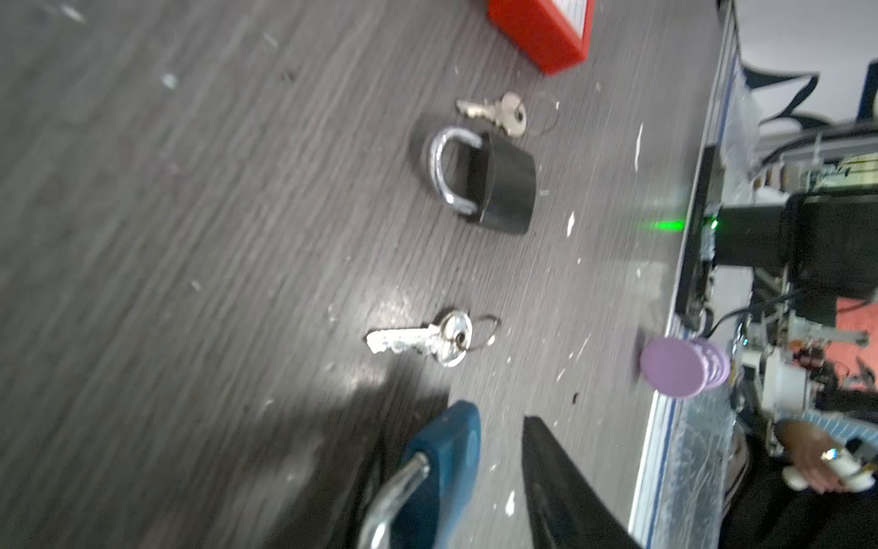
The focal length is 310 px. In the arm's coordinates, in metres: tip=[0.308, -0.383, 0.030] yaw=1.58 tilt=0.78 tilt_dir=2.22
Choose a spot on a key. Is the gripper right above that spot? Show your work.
Key: at (421, 339)
Where the gripper would land: (447, 440)
Gap right in the image ≈ 0.001 m
Gap up in the image ≈ 0.026 m
Image right, in the arm's axes = (cos(yaw), sin(yaw)) = (cos(1.58), sin(1.58)) = (-0.009, 1.000)
Image up, in the arm's axes = (-sin(yaw), cos(yaw)) = (-1.000, -0.009)
Move = gap right × image right + gap up × image up = 0.001 × (-0.009, 1.000) + 0.026 × (-1.000, -0.009) = (-0.026, 0.001) m
New position = tip + move = (0.308, -0.383) + (-0.026, 0.001) = (0.282, -0.382) m
Distance to move = √((-0.026)² + 0.001²) = 0.026 m
Lined up (within 0.02 m)? 0.026 ≥ 0.02, so no
